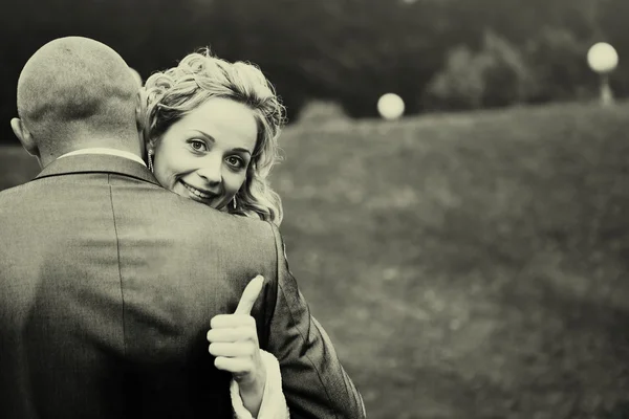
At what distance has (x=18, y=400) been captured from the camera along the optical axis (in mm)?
1945

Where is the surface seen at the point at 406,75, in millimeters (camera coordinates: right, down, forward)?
(1125, -1639, 12023)

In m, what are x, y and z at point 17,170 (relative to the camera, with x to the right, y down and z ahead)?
(-3.10, -0.41, 10.23)

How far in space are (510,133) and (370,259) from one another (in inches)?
94.3

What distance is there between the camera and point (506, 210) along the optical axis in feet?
33.4

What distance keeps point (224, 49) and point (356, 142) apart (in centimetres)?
207

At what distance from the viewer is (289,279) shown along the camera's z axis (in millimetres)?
2133

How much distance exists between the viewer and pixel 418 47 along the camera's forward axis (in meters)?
12.1

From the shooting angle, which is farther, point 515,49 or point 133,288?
point 515,49

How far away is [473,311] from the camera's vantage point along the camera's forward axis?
9375 millimetres

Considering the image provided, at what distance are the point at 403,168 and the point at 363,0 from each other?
106 inches

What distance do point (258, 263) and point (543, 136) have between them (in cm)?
925

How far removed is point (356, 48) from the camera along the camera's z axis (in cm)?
1190

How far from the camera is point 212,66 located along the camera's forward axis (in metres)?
2.79

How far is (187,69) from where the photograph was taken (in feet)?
9.22

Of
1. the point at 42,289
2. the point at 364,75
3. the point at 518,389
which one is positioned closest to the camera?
the point at 42,289

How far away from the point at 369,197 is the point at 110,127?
8.29 meters

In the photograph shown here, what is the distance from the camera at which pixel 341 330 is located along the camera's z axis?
915 cm

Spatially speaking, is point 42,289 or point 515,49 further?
point 515,49

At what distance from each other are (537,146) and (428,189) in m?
1.40

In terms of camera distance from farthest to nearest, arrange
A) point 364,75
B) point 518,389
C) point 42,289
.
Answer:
point 364,75, point 518,389, point 42,289

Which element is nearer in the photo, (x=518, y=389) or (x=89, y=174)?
(x=89, y=174)

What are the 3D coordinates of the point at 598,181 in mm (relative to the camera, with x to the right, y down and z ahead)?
(3009, -295, 10406)
